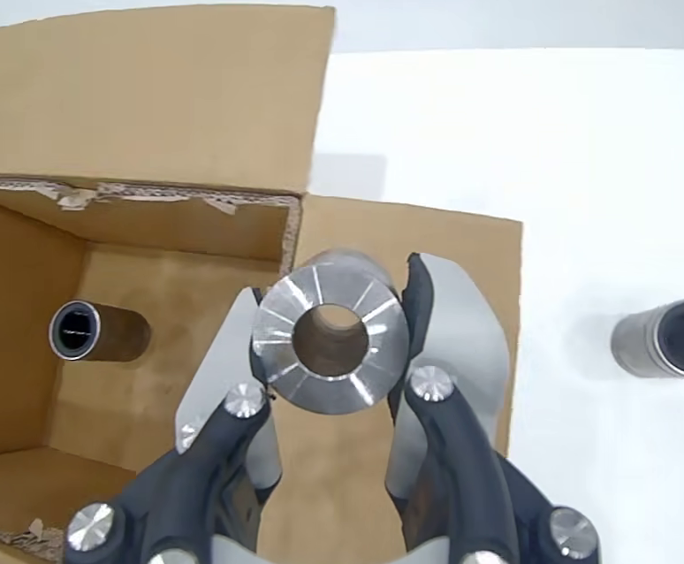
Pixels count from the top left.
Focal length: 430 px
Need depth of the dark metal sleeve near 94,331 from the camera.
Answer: roughly 13.6 inches
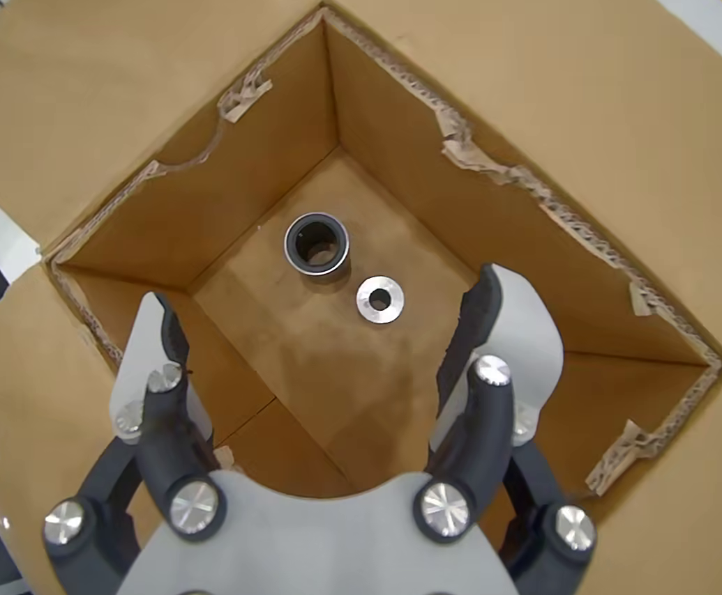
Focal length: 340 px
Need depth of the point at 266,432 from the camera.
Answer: roughly 9.7 inches
